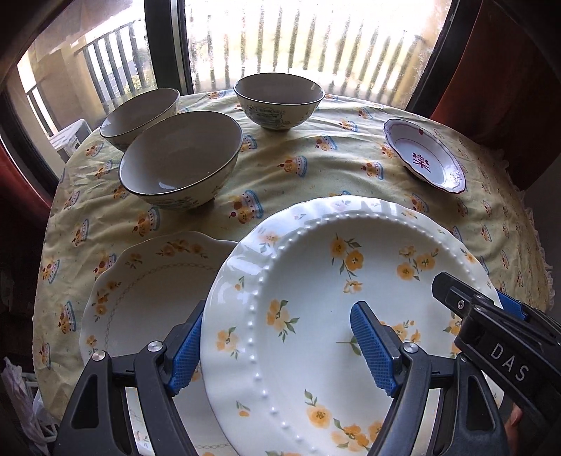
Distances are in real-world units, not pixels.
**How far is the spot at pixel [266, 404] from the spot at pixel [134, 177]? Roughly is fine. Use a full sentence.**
Going straight from the spot at pixel [266, 404] to the spot at pixel [134, 177] covers 211 millimetres.

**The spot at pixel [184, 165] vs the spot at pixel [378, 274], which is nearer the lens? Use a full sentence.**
Between the spot at pixel [184, 165] and the spot at pixel [378, 274], the one that comes first in depth is the spot at pixel [378, 274].

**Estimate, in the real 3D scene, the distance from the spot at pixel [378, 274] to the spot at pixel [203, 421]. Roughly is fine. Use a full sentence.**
The estimated distance from the spot at pixel [203, 421] to the spot at pixel [378, 274] is 191 millimetres.

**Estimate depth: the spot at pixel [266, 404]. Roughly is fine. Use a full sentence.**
The distance between the lens and the spot at pixel [266, 404] is 74 millimetres.

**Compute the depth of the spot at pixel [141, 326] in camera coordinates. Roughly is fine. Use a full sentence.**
The distance between the lens and the spot at pixel [141, 326] is 151 millimetres.

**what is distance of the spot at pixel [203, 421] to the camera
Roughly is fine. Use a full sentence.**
The spot at pixel [203, 421] is at a depth of 131 millimetres.

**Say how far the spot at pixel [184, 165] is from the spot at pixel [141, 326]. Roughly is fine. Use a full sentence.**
The vector from the spot at pixel [184, 165] to the spot at pixel [141, 326] has a length of 169 millimetres.

